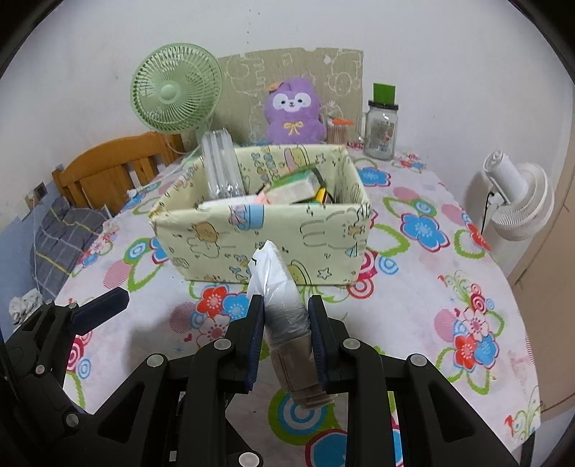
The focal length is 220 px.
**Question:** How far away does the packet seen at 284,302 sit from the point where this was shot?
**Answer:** 0.115 m from the camera.

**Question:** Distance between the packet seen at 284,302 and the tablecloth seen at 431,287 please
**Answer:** I'd say 0.188 m.

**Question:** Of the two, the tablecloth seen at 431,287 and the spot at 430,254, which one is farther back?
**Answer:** I think the spot at 430,254.

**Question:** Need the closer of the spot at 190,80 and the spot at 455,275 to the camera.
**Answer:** The nearer one is the spot at 455,275.

